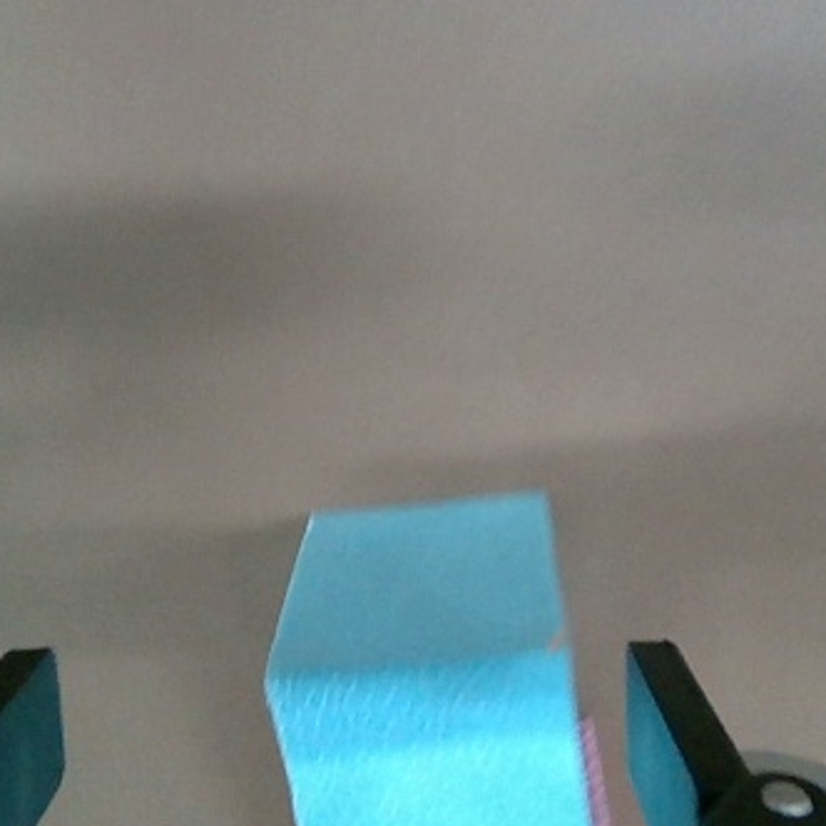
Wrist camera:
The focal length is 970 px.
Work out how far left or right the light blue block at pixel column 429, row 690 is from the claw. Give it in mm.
It comes to 14 mm to the right.
